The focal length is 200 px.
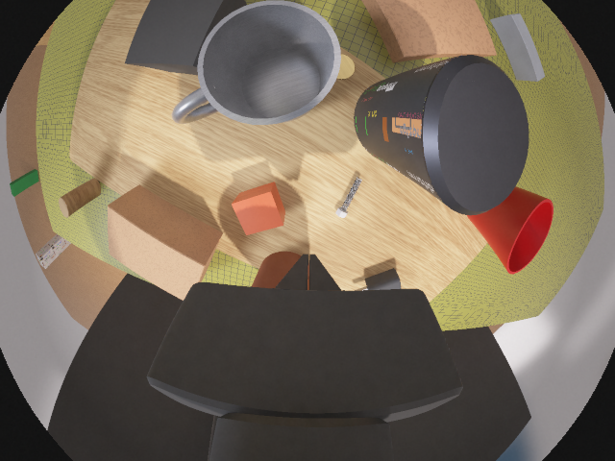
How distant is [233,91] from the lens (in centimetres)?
10.9

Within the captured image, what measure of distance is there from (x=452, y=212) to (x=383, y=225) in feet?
0.29

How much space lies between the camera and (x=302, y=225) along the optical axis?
0.20 m

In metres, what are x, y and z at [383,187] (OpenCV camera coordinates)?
(0.072, -0.040, 0.180)

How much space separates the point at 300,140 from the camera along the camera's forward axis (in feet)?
0.51

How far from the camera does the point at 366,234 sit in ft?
0.68

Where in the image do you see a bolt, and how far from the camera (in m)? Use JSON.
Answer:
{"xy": [348, 199], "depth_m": 0.178}

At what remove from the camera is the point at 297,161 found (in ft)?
0.55

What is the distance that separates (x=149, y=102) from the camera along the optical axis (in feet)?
0.41

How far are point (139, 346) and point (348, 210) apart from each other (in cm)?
64.0

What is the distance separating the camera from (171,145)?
0.490 ft

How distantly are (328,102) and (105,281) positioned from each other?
8.475 ft

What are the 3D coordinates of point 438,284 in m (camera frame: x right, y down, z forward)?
(0.198, 0.082, 0.257)

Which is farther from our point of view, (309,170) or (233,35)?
(309,170)

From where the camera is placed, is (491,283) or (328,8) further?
(491,283)

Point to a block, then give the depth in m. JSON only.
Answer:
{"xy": [259, 208], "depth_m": 0.160}

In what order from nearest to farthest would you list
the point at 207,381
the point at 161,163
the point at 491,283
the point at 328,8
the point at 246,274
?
the point at 207,381
the point at 328,8
the point at 161,163
the point at 246,274
the point at 491,283

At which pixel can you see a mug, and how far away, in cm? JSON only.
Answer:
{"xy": [264, 65], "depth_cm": 11.9}

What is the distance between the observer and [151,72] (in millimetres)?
108

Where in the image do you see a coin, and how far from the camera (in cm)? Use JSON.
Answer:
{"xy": [346, 67], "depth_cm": 12.3}

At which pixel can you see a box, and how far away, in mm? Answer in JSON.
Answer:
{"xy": [159, 241], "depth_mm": 140}

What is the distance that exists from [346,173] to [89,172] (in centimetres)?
31.5

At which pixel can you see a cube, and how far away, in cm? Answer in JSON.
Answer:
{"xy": [183, 44], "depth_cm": 6.5}
